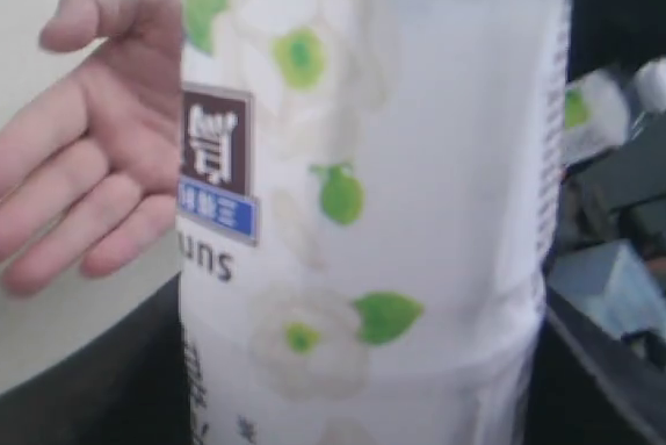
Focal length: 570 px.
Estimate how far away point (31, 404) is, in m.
0.068
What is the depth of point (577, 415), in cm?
8.2
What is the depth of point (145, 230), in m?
0.260
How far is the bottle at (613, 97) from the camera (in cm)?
50.2
